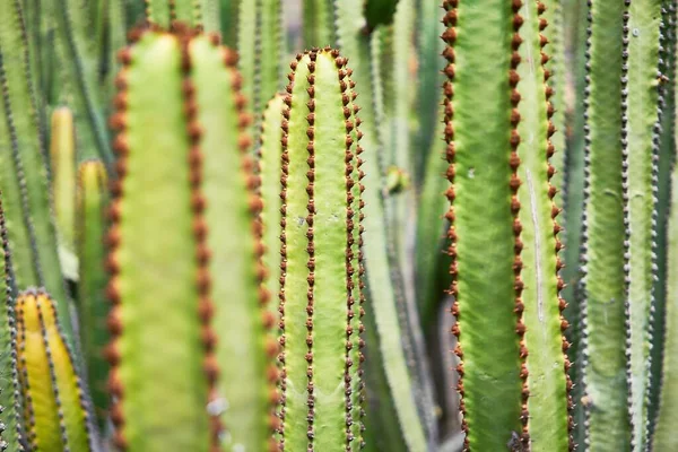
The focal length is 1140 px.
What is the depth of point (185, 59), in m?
0.535
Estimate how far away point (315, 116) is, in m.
0.790
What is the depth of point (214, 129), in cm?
54.9
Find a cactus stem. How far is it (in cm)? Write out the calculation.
Location: (201, 241)
Edges: (184, 34), (215, 444)
Span in pixels = √((215 - 184)² + (444 - 34)²) = 411 px
True span ≈ 19.0 cm
Depth = focal length × true span / span in pixels = 1140 × 19.0 / 411 = 52.7 cm
